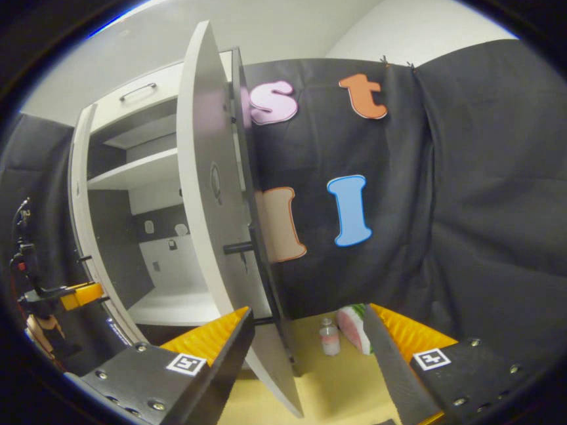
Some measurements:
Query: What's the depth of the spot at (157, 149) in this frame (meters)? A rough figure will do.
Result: The depth is 0.65 meters.
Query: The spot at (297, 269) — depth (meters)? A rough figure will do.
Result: Estimated at 0.66 meters.
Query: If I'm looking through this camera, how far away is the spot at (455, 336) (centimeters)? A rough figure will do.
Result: Approximately 46 centimeters.
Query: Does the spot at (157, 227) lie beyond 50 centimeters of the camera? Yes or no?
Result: yes
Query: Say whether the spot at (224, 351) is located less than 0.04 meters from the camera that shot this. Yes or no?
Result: no
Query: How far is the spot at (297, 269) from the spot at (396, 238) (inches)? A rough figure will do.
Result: I get 14 inches.
